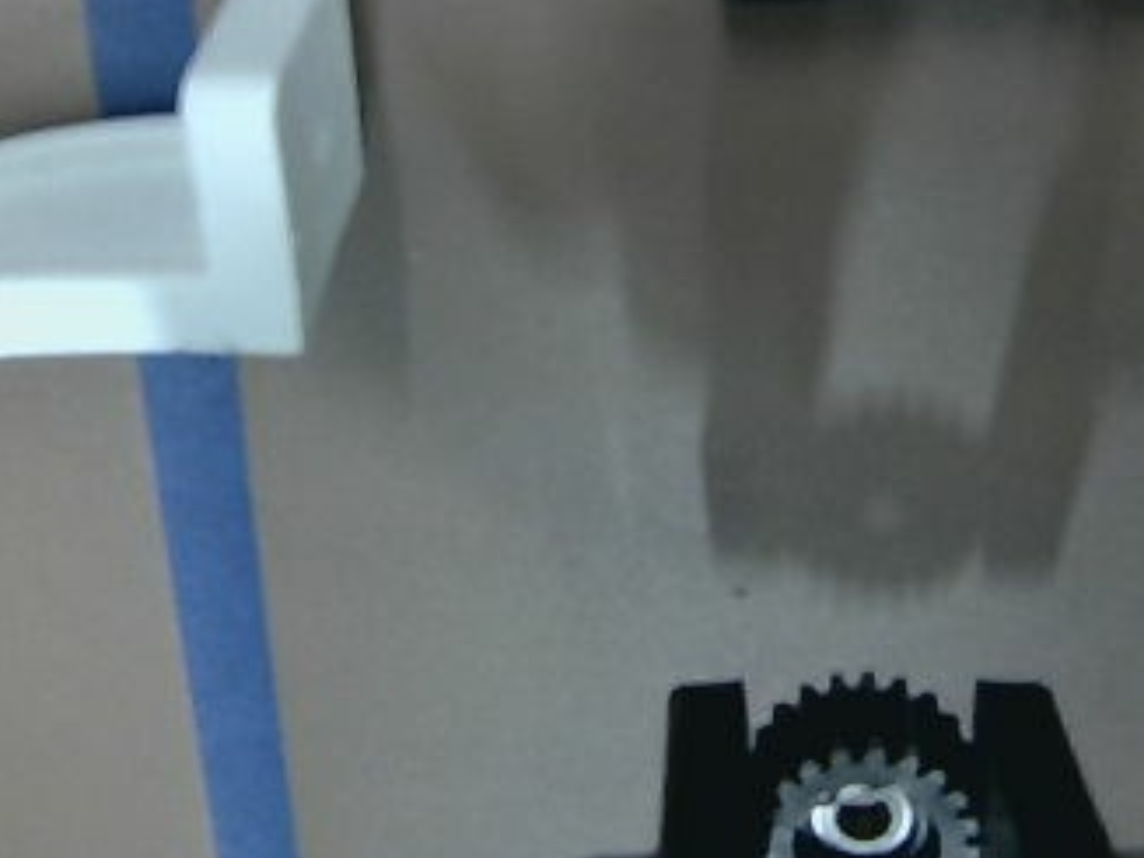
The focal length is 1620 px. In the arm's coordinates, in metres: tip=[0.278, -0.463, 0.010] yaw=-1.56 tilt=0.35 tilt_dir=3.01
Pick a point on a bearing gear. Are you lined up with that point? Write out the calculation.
Bearing gear: at (858, 765)
Spot straight below the gripper: (859, 785)
Gap right in the picture ≈ 0.000 m
Gap up in the picture ≈ 0.009 m
Picture right, in the arm's axes = (cos(yaw), sin(yaw)) = (cos(-1.56), sin(-1.56)) = (0.011, -1.000)
Picture up, in the arm's axes = (-sin(yaw), cos(yaw)) = (1.000, 0.011)
Move = gap right · picture right + gap up · picture up = 0.000 · (0.011, -1.000) + 0.009 · (1.000, 0.011) = (0.009, 0.000) m
New position = tip + move = (0.278, -0.463) + (0.009, 0.000) = (0.287, -0.463) m
Distance to move = √(0.009² + 0.000²) = 0.009 m
Lined up (within 0.02 m)? 0.009 < 0.02, so yes
